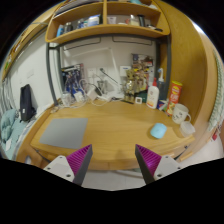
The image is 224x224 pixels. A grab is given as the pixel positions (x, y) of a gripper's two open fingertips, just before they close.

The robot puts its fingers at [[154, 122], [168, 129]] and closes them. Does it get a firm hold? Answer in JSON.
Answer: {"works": false, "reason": "slips"}

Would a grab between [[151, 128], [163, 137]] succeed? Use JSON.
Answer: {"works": true}

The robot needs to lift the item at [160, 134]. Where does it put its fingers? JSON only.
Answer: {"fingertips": [[150, 127], [165, 135]]}

